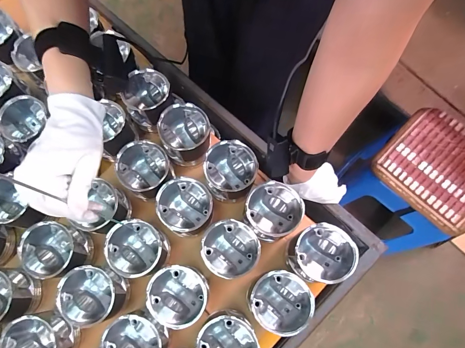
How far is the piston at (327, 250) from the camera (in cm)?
45.8
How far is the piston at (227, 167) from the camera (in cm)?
51.2
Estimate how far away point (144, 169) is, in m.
0.47
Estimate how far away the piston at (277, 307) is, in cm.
44.9
